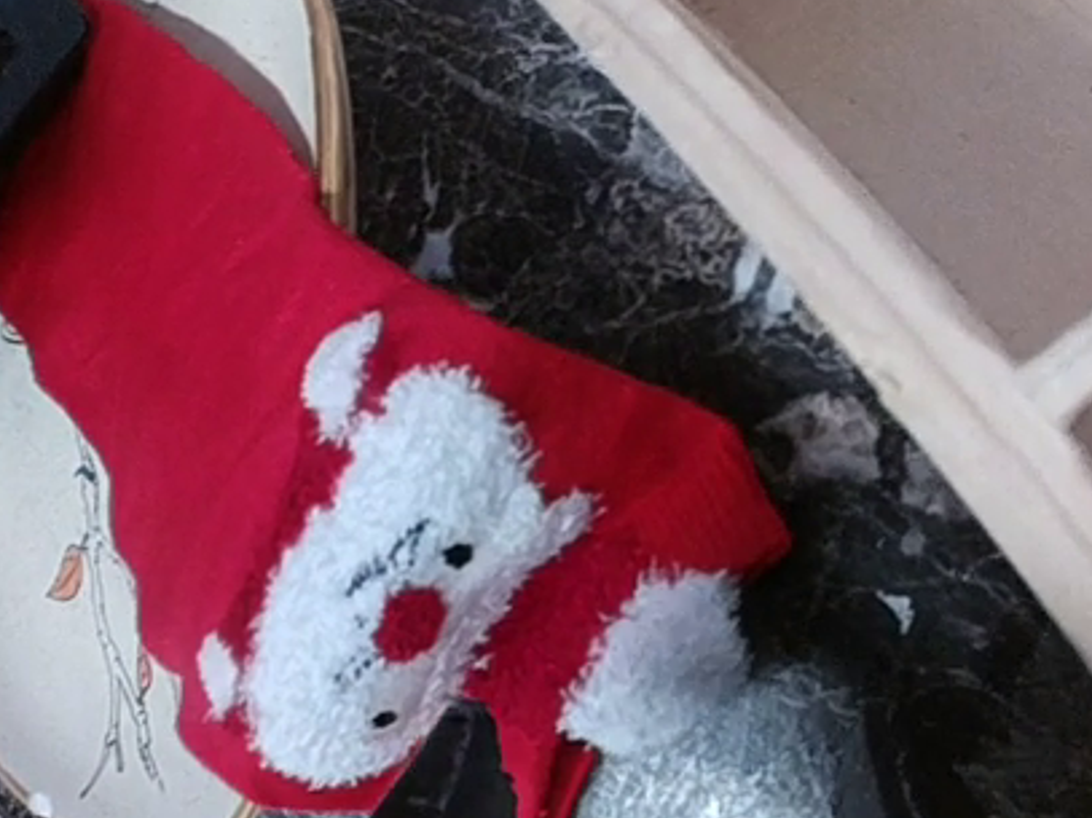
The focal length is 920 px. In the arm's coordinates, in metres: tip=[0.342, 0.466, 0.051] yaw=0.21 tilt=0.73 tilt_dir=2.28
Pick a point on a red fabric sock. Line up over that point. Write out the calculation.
Red fabric sock: at (393, 508)
Spot straight below the gripper: (795, 673)
Offset right in the image ≈ -0.037 m
Offset up in the image ≈ 0.022 m
Image right, in the arm's axes = (cos(yaw), sin(yaw)) = (cos(0.21), sin(0.21)) = (0.978, 0.208)
Image up, in the arm's axes = (-sin(yaw), cos(yaw)) = (-0.208, 0.978)
Move = offset right × image right + offset up × image up = -0.037 × (0.978, 0.208) + 0.022 × (-0.208, 0.978) = (-0.041, 0.014) m
New position = tip + move = (0.342, 0.466) + (-0.041, 0.014) = (0.301, 0.480) m
Length of the move = √((-0.041)² + 0.014²) = 0.043 m
Lined up before the move (within 0.02 m)? 0.043 ≥ 0.02, so no
